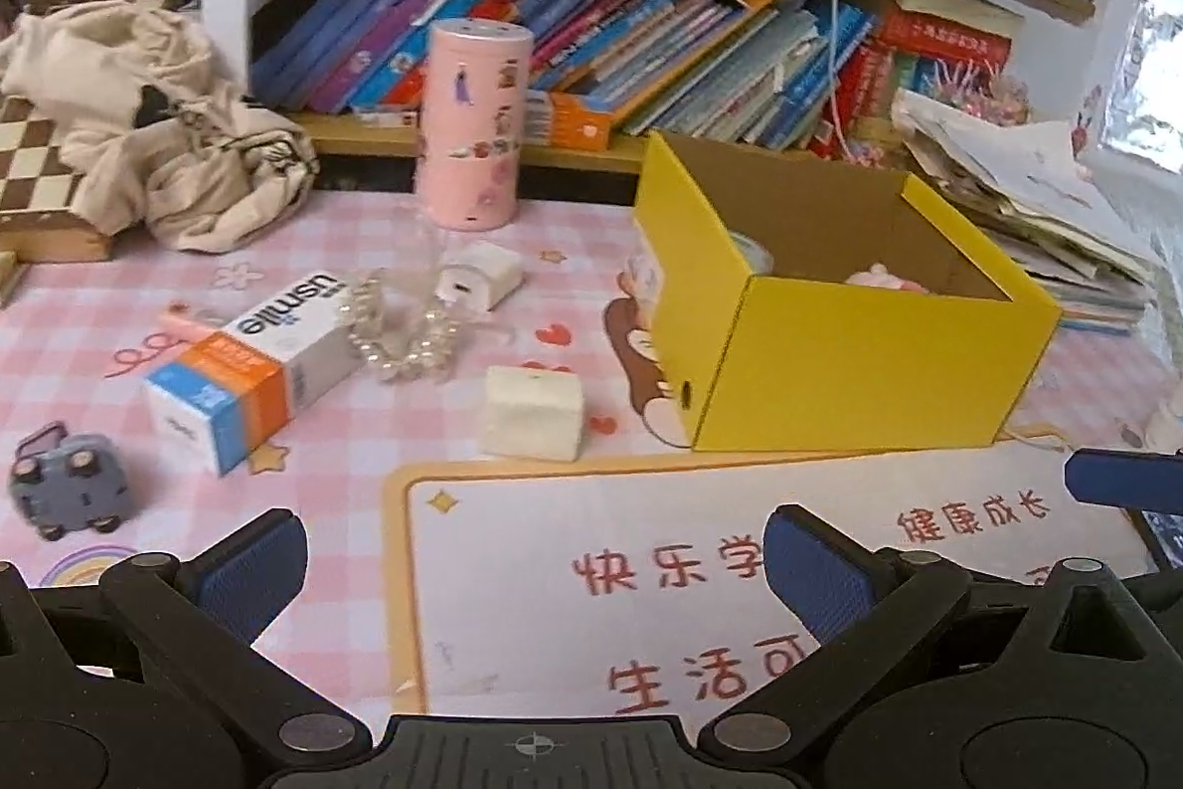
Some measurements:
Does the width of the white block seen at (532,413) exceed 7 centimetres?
no
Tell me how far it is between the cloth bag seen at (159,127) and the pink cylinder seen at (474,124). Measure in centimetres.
24.2 centimetres
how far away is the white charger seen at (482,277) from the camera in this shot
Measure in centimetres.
49.6 centimetres
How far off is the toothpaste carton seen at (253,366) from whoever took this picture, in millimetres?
365 millimetres
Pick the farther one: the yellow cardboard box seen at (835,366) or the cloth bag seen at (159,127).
the cloth bag
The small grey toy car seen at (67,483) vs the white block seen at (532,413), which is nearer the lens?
the small grey toy car
